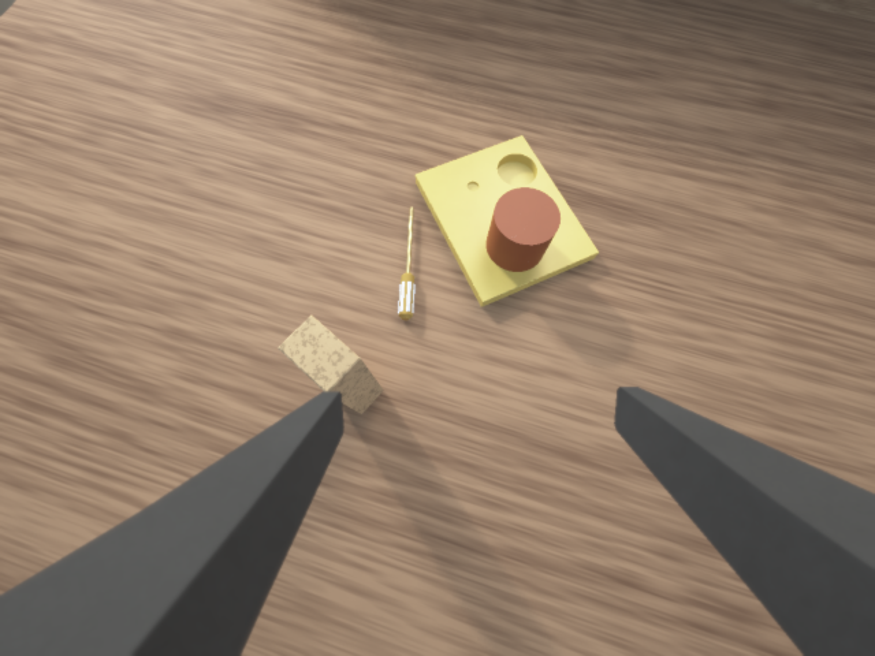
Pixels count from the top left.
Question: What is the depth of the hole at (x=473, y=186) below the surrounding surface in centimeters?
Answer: 0.3 centimeters

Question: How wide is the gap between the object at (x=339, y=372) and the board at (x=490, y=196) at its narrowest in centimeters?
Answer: 10.7 centimeters

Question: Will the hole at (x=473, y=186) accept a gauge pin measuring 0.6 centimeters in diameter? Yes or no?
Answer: yes

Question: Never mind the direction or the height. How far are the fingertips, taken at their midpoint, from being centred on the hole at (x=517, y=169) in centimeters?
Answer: 24.7 centimeters

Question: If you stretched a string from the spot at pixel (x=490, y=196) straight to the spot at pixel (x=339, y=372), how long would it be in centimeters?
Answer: 22.9 centimeters

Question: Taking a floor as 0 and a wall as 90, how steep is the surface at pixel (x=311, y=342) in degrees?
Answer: 0°

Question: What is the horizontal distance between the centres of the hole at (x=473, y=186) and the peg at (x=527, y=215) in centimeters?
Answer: 7.0 centimeters

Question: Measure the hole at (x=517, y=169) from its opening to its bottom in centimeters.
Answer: 1.1 centimeters

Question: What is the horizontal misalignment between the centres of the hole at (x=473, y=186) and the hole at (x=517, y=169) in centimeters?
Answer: 4.6 centimeters

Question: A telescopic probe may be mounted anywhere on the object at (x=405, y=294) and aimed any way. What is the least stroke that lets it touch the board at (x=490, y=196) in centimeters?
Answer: 1.4 centimeters

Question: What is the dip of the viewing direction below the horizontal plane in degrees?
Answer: 72°

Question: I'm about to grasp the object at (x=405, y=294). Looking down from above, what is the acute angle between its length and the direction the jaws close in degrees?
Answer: 88°

